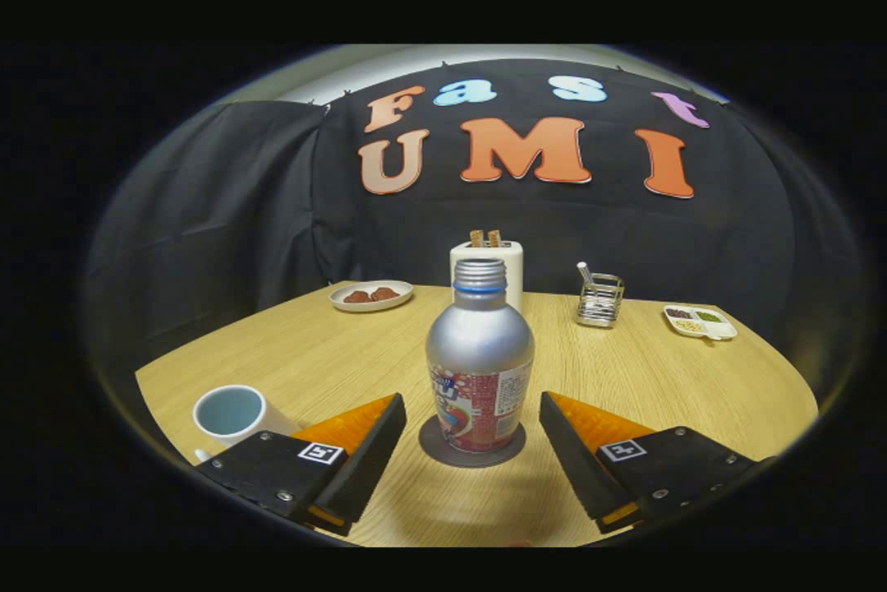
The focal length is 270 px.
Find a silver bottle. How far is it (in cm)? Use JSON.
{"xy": [480, 362], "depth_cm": 14.9}
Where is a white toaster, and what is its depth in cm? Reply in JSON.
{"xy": [515, 269], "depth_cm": 45.1}
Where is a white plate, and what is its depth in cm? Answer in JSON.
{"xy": [371, 295], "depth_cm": 65.4}
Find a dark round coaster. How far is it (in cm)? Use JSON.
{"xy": [470, 460], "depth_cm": 18.4}
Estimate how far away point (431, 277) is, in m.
0.861
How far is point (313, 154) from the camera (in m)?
0.824
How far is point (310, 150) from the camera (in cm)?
80.9
